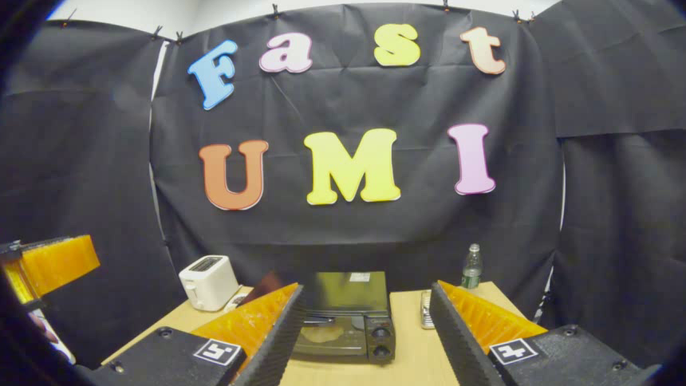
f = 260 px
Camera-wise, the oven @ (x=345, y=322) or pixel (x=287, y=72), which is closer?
The oven @ (x=345, y=322).
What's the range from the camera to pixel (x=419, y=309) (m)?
0.692 m.
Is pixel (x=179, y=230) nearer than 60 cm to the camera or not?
No.
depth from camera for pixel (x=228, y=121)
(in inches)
38.1 in.
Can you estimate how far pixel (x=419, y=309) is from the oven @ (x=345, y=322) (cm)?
34.2 cm.
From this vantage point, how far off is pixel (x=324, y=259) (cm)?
99.1 cm.
